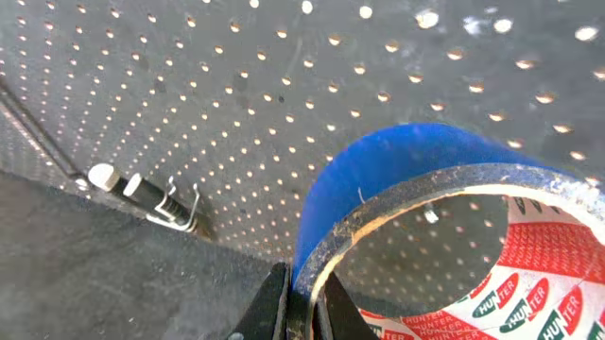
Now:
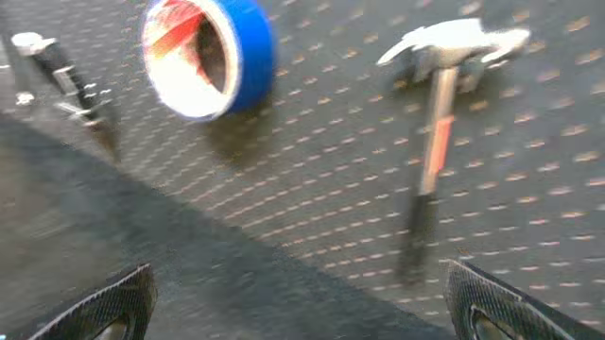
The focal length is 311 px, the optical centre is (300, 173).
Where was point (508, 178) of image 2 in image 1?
out of view
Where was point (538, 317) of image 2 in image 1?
on the gripper
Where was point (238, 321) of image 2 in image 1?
out of view
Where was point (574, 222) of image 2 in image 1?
out of view
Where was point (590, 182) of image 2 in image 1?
out of view
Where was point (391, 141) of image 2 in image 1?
out of view
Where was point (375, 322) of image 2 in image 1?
out of view
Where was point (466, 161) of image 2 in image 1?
out of view
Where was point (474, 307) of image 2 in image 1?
on the gripper
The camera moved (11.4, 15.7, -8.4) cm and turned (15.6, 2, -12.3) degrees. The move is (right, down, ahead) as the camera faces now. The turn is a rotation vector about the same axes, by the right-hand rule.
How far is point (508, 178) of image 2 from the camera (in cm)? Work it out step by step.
In image 1: out of view, so can't triangulate
Depth by eye: about 19.9 cm
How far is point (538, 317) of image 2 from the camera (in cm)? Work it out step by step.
In image 1: it moves with the camera, so can't triangulate
Depth by eye: about 6.6 cm
